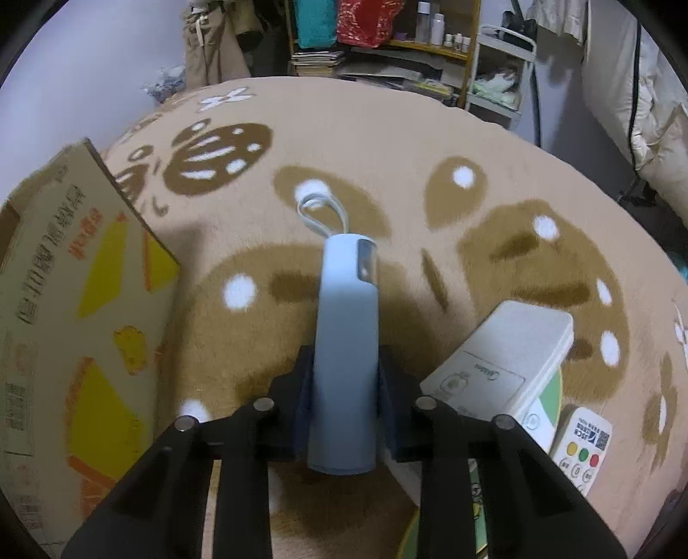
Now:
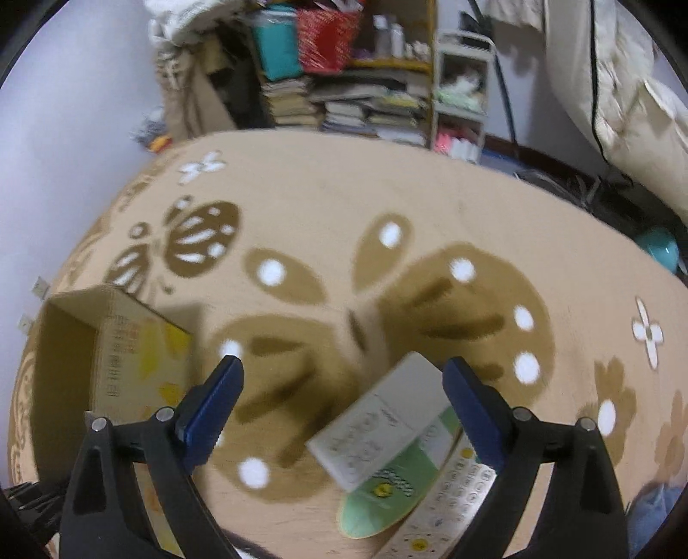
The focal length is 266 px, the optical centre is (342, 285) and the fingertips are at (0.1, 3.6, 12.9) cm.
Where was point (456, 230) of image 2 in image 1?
[530, 188]
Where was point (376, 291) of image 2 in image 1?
[455, 232]
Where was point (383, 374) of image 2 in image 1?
[472, 331]
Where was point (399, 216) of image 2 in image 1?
[470, 162]
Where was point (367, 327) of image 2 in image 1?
[445, 272]
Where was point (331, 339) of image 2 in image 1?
[400, 281]
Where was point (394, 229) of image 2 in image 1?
[468, 172]
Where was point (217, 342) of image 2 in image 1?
[220, 276]
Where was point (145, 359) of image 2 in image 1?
[98, 274]
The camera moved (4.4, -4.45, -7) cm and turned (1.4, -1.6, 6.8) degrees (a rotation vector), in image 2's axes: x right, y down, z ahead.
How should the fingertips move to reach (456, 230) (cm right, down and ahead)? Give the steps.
Same point in image 1: (530, 188)
Lens distortion: too large to triangulate
Estimated depth ≈ 24.9 cm
Right of the camera ≈ 11.6 cm
Down from the camera ≈ -5.6 cm
From the fingertips = (right, down, depth) - fingertips = (11.6, -5.6, 24.9) - (0.1, 3.6, 12.9) = (11.5, -9.2, 12.0) cm
Between the fingers? no
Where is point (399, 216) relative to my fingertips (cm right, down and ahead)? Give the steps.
Same point in image 1: (470, 162)
Lens distortion: too large to triangulate
Estimated depth ≈ 26.5 cm
Right of the camera ≈ 5.9 cm
Down from the camera ≈ -7.1 cm
From the fingertips = (right, down, depth) - fingertips = (5.9, -7.1, 26.5) - (0.1, 3.6, 12.9) = (5.8, -10.7, 13.6) cm
Between the fingers? no
